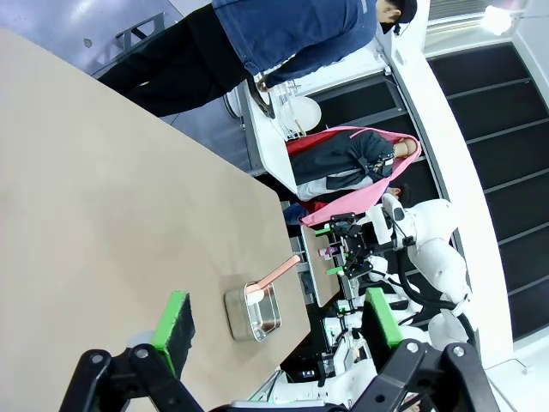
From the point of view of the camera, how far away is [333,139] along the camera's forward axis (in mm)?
2095

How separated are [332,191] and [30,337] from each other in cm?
205.9

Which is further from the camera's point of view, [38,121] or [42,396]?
[38,121]

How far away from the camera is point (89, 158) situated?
379 mm

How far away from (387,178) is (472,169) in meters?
3.11

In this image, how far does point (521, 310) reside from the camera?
11.960 feet

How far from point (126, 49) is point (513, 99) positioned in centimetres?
566.4

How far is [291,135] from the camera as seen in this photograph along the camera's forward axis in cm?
194.0

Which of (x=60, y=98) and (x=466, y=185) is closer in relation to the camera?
(x=60, y=98)

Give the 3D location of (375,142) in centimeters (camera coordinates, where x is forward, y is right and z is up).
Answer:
(197.8, 68.0, 45.3)

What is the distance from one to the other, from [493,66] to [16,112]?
6222mm

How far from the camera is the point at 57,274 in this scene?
0.929 feet

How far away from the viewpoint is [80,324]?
0.29 metres

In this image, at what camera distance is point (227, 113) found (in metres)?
3.29

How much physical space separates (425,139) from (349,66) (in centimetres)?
171.1

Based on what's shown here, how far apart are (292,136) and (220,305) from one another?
1563mm

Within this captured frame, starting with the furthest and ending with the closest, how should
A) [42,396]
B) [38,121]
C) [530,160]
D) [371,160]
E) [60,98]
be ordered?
[530,160]
[371,160]
[60,98]
[38,121]
[42,396]

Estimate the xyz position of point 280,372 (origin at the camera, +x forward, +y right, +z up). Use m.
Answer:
(1.120, 0.029, -0.636)

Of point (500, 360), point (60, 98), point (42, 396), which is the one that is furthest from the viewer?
point (500, 360)

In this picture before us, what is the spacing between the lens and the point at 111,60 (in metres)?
1.62

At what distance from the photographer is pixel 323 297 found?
2239mm

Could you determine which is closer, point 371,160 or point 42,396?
point 42,396

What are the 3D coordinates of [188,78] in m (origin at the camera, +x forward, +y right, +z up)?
(1.053, -0.314, 0.487)
